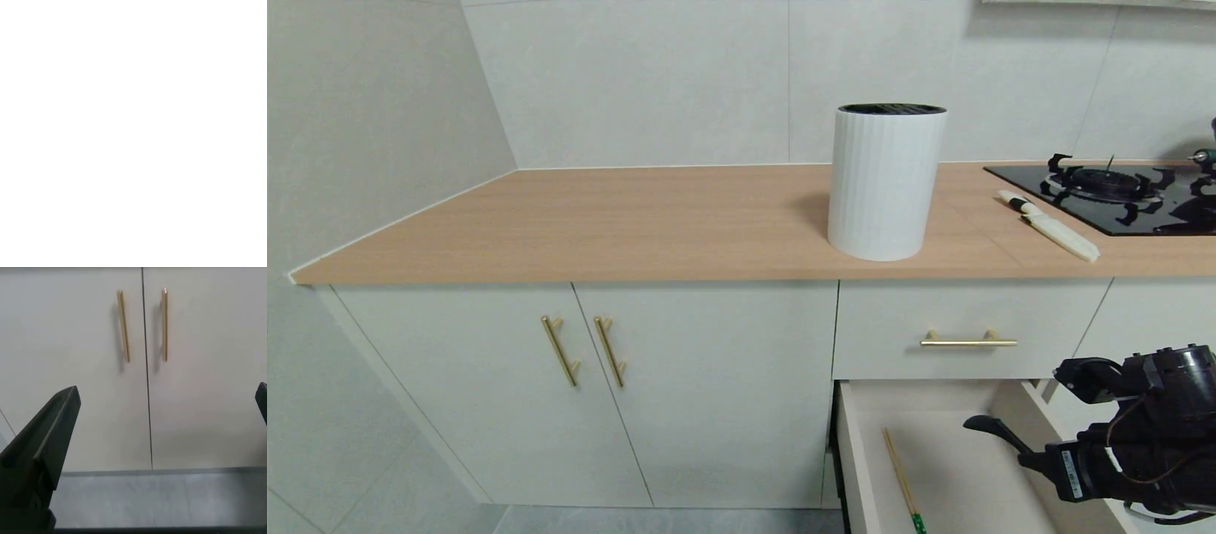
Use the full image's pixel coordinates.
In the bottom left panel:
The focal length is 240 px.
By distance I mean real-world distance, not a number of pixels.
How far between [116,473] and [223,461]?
43.4 cm

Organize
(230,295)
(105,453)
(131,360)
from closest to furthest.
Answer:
(230,295) < (131,360) < (105,453)

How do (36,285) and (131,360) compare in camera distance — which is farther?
(131,360)

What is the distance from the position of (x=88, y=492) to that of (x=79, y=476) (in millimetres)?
87

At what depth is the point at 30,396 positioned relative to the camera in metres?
0.659

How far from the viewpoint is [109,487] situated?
96.6 cm

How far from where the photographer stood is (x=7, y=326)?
0.524 m

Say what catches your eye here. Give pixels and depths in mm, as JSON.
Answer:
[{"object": "closed cabinet doors", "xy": [226, 363], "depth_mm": 559}]

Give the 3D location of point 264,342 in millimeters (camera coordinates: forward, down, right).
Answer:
(516, -131, 295)

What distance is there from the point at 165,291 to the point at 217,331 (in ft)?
0.479

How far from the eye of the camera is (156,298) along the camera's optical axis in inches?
18.38

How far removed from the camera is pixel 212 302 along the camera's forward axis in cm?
46.5

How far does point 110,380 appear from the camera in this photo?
0.610 m

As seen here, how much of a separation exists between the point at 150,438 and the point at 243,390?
31.2 centimetres

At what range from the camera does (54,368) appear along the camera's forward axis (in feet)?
1.948

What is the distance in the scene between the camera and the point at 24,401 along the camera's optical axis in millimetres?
671

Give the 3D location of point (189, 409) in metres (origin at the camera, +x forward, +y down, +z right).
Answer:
(0.666, 0.024, 0.159)
